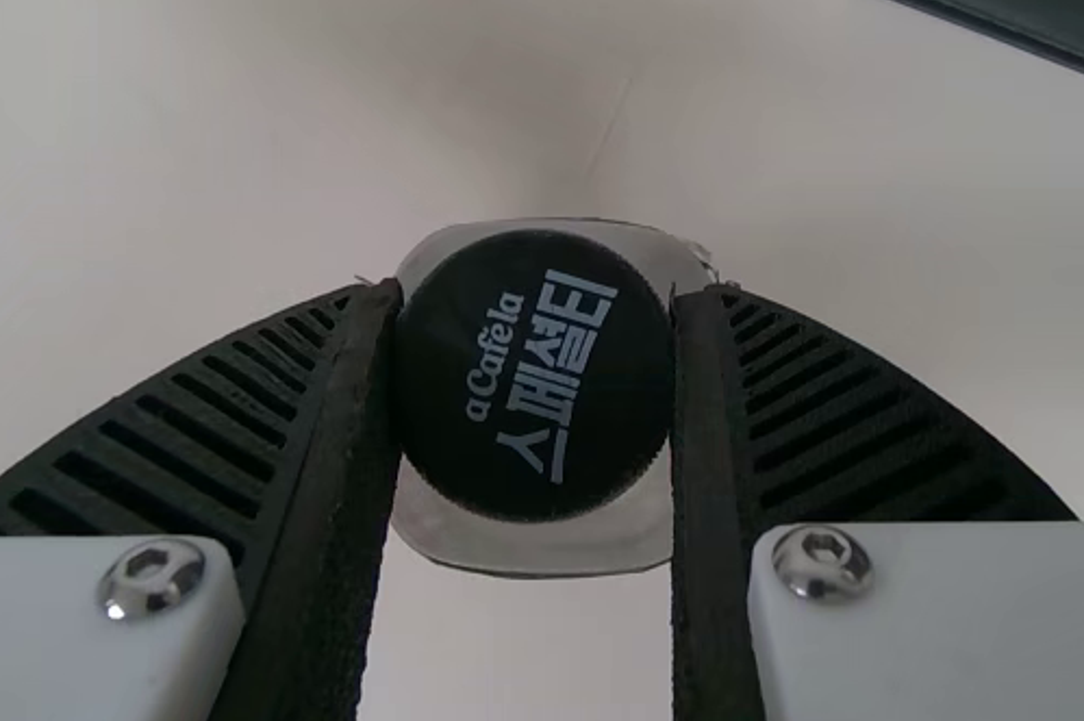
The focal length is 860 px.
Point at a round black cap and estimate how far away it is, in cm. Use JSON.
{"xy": [533, 391], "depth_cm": 10.8}
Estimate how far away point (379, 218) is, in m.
0.318
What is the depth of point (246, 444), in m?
0.084
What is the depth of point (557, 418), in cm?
10.8
